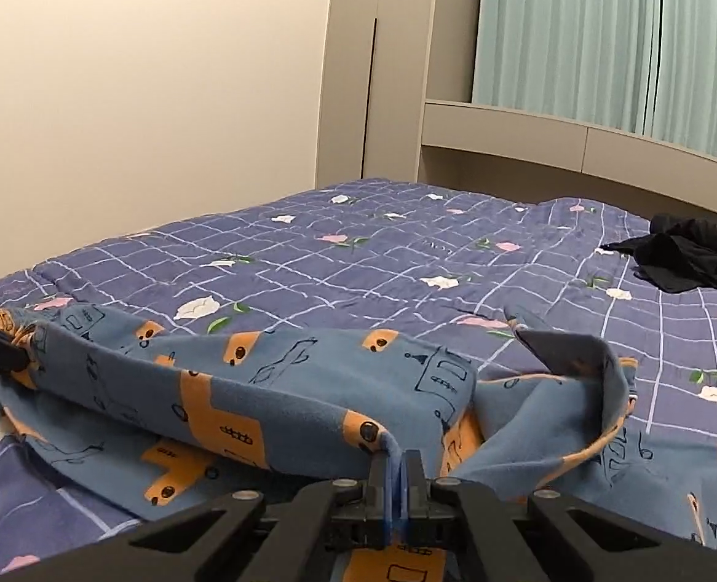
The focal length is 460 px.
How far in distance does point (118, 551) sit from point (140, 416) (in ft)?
0.56

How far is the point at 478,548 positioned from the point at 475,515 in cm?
1.4

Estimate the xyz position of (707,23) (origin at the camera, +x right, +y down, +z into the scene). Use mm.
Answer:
(1549, -1343, 1377)

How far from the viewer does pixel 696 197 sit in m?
1.35

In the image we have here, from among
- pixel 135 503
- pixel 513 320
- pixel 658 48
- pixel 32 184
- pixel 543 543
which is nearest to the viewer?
pixel 543 543

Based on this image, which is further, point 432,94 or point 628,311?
point 432,94

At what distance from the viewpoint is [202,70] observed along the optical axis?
1537 millimetres

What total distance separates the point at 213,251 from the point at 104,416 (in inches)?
16.86

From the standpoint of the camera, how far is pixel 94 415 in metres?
0.25

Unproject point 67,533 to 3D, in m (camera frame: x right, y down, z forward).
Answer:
(-0.143, 0.108, 0.163)

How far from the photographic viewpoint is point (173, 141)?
1.54m

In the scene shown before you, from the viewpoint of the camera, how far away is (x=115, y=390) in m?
0.21

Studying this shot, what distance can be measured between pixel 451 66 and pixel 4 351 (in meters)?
2.17

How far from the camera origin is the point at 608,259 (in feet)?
2.34

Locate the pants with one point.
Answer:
(290, 394)

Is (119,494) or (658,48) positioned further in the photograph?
(658,48)

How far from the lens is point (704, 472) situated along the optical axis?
0.21m

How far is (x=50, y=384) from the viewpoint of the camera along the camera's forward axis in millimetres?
248
